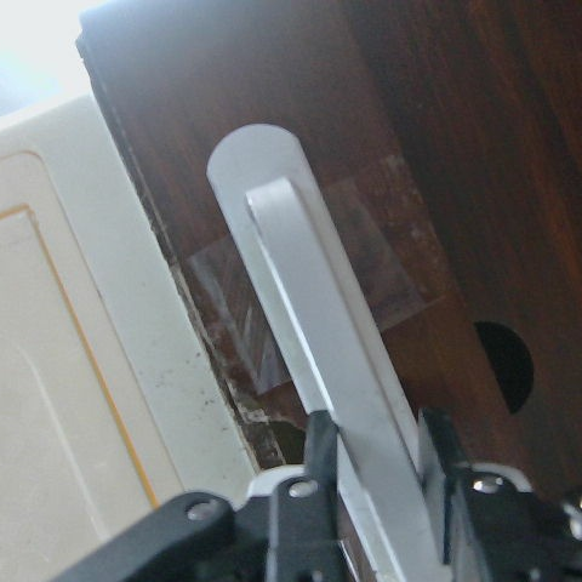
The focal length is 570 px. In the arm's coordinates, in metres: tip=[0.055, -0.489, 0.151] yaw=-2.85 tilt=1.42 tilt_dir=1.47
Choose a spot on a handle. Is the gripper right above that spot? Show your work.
Handle: at (330, 352)
Going straight down, the gripper lands at: (398, 419)
Gap right in the picture ~ -0.023 m
Gap up in the picture ~ 0.016 m
Picture right, in the arm's axes = (cos(yaw), sin(yaw)) = (cos(-2.85), sin(-2.85)) = (-0.958, -0.287)
Picture up, in the arm's axes = (-sin(yaw), cos(yaw)) = (0.287, -0.958)
Move = gap right * picture right + gap up * picture up = -0.023 * (-0.958, -0.287) + 0.016 * (0.287, -0.958) = (0.027, -0.009) m
Target = tip + move = (0.055, -0.489) + (0.027, -0.009) = (0.082, -0.498) m
Length of the move = sqrt(0.027**2 + (-0.009)**2) = 0.028 m
Lined up (within 0.02 m)? 0.028 >= 0.02, so no
